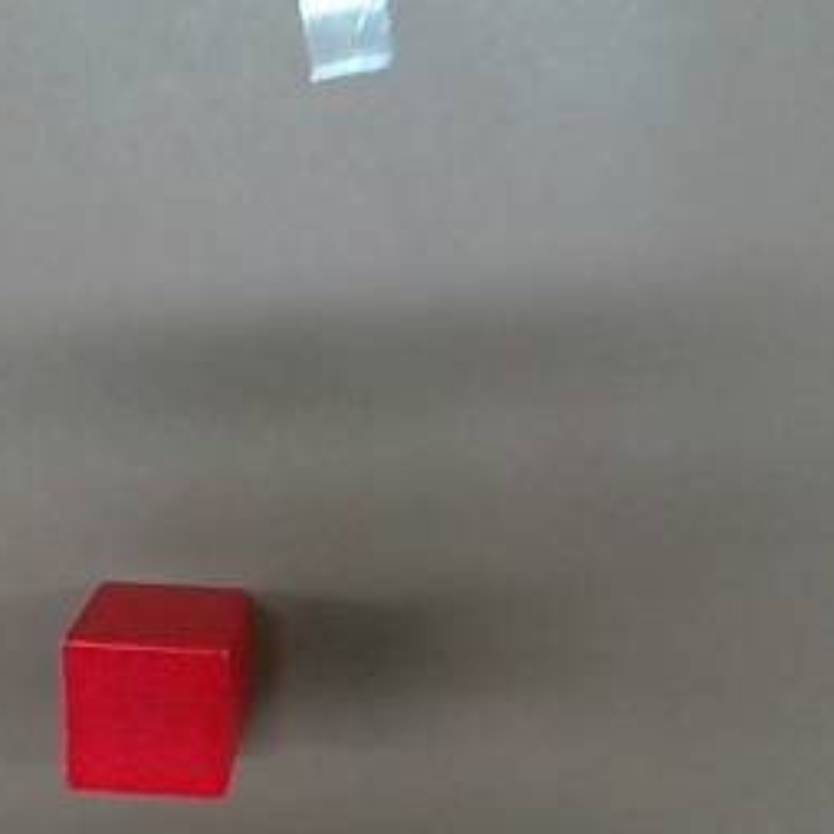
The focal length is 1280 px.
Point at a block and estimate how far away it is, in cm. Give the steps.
Pixel: (155, 691)
Edge pixels: (147, 793), (161, 587)
Size in the image = √((161 - 147)² + (793 - 587)²) = 206 px
Real size ≈ 6.4 cm
Distance = focal length · real size / size in the image = 1280 · 6.4 / 206 = 39.8 cm
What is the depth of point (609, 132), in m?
0.365
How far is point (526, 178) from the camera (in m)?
0.370
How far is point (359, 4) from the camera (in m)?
0.360
